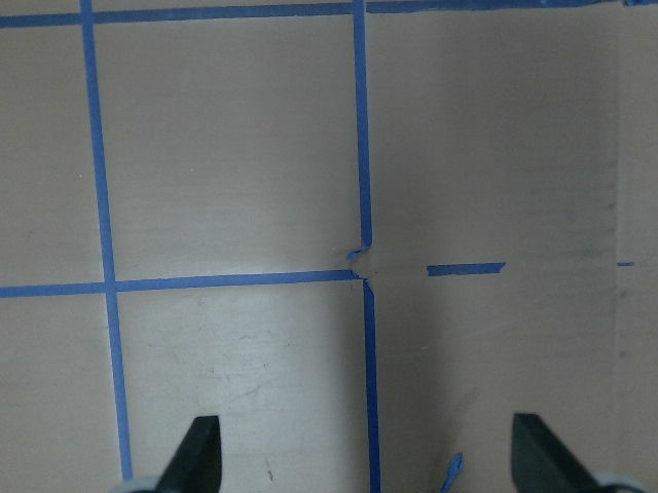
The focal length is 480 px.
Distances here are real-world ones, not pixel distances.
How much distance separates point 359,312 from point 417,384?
92mm

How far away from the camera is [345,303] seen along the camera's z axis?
455 millimetres

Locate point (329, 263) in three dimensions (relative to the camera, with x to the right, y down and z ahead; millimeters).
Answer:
(-4, 17, 451)

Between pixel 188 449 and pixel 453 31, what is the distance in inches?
16.69

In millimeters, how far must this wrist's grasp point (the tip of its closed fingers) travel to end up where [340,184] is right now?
307

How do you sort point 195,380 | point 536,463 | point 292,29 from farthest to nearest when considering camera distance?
point 195,380
point 292,29
point 536,463

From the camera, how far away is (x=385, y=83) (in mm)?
436

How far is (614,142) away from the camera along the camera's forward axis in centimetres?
44.6

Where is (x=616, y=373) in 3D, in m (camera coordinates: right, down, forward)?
(0.279, 0.126, 0.467)

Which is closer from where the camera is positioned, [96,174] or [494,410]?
[96,174]

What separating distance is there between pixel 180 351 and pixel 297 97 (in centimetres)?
26.5

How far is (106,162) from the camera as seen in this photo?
17.22 inches

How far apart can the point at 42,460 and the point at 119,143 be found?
31.9 cm

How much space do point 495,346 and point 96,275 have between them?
38.7cm

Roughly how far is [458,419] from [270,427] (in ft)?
0.604

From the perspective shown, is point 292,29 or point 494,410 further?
point 494,410

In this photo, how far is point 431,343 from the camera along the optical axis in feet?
1.512

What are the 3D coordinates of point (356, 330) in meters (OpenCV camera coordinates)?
(0.022, 0.081, 0.458)

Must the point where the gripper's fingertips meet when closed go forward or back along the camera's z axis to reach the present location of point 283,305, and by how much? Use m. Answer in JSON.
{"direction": "forward", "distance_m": 0.294}

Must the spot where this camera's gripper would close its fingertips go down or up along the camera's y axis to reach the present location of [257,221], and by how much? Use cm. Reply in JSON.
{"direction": "up", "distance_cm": 8.2}

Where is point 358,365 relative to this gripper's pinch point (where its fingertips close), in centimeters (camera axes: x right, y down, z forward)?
(1.2, 5.7, 30.1)

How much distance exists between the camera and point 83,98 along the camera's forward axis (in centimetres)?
43.1

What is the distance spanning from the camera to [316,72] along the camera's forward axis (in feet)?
1.424

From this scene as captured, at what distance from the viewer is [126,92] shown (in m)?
0.432

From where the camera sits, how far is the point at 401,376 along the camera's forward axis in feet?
1.520

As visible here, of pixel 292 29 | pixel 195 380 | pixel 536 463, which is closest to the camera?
pixel 536 463
